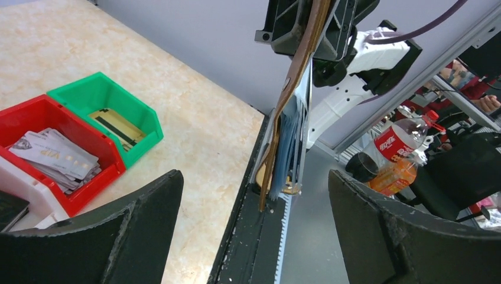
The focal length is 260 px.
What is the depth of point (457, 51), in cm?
71.0
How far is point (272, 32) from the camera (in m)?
0.219
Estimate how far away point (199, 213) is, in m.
0.533
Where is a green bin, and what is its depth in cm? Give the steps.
Location: (91, 94)
Endpoints: (77, 81), (150, 148)
Size in pixels = √((150 - 77)² + (148 - 81)²) = 99 px
Actual size ≈ 18.5 cm
Distance = focal length × actual size / size in pixels = 260 × 18.5 / 99 = 48.6 cm
